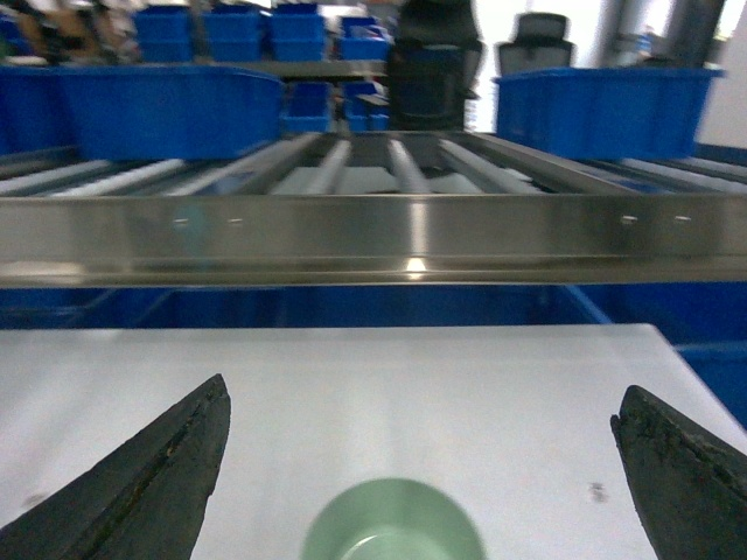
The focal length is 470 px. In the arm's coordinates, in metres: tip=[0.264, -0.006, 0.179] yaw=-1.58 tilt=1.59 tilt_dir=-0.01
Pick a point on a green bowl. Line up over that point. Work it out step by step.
Green bowl: at (396, 520)
Spot straight below the gripper: below the image
Offset right in the image ≈ -0.001 m
Offset up in the image ≈ 0.146 m
Image right, in the arm's axes = (cos(yaw), sin(yaw)) = (cos(-1.58), sin(-1.58)) = (-0.009, -1.000)
Image up, in the arm's axes = (-sin(yaw), cos(yaw)) = (1.000, -0.009)
Move = offset right · image right + offset up · image up = -0.001 · (-0.009, -1.000) + 0.146 · (1.000, -0.009) = (0.146, 0.000) m
Target = tip + move = (0.264, -0.006) + (0.146, 0.000) = (0.410, -0.006) m
Length of the move = √(0.146² + 0.000²) = 0.146 m
Already lined up (within 0.02 m)? 0.146 ≥ 0.02, so no
